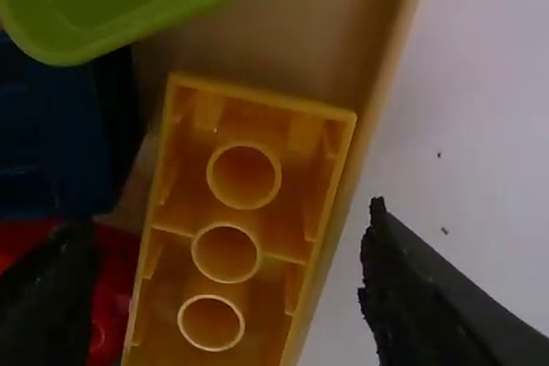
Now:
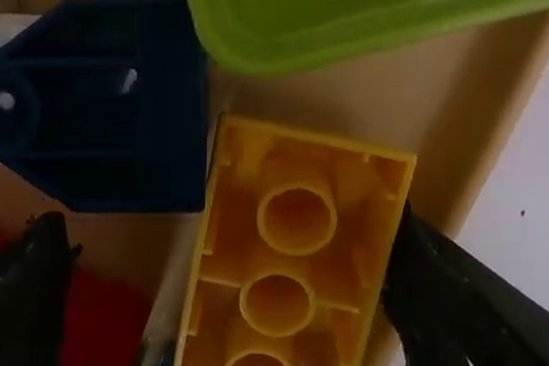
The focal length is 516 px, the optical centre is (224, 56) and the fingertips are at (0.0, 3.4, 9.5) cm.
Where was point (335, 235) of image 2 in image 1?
[280, 190]
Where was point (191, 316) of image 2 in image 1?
[146, 261]
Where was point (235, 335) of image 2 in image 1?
[190, 280]
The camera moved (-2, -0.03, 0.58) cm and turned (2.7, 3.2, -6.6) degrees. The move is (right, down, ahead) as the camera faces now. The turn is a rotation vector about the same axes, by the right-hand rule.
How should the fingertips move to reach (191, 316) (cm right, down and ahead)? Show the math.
Match in image 1: (146, 261)
Lens distortion: small
Corrected for the turn = (146, 261) rotated by (-2.7, -3.2, 6.6) degrees = (89, 280)
Disparity in x = 89 − 191 = -102 px
Pixels from centre = 89 − 224 = -135 px
Depth = (focal length × move right − pixels from centre × move ahead) ÷ disparity = (516 × (-2) − (-135) × 0.58) ÷ (-102) = (-1032 − (-78.3)) ÷ (-102) = -953.7 ÷ (-102) = 9.3 cm
Right of the camera = (x − centre x) × depth ÷ focal length = (191 − 224) × 9.3 ÷ 516 = -0.6 cm
Down from the camera = (y − centre y) × depth ÷ focal length = (316 − 56) × 9.3 ÷ 516 = 4.7 cm
Offset = (right, down, depth) − fingertips = (-0.6, 4.7, 9.3) − (0.0, 3.4, 9.5) = (-0.6, 1.3, -0.2) cm
If I closed now, would that point be between the fingertips? maybe
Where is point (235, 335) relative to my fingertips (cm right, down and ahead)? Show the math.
Match in image 1: (190, 280)
Lens distortion: small
Corrected for the turn = (190, 280) rotated by (-2.7, -3.2, 6.6) degrees = (132, 304)
Disparity in x = 132 − 235 = -103 px
Pixels from centre = 132 − 224 = -92 px
Depth = (focal length × move right − pixels from centre × move ahead) ÷ disparity = (516 × (-2) − (-92) × 0.58) ÷ (-103) = (-1032 − (-53.36)) ÷ (-103) = -978.64 ÷ (-103) = 9.5 cm
Right of the camera = (x − centre x) × depth ÷ focal length = (235 − 224) × 9.5 ÷ 516 = 0.2 cm
Down from the camera = (y − centre y) × depth ÷ focal length = (335 − 56) × 9.5 ÷ 516 = 5.1 cm
Offset = (right, down, depth) − fingertips = (0.2, 5.1, 9.5) − (0.0, 3.4, 9.5) = (0.2, 1.7, 0.0) cm
If I closed now, would that point be between the fingertips? maybe
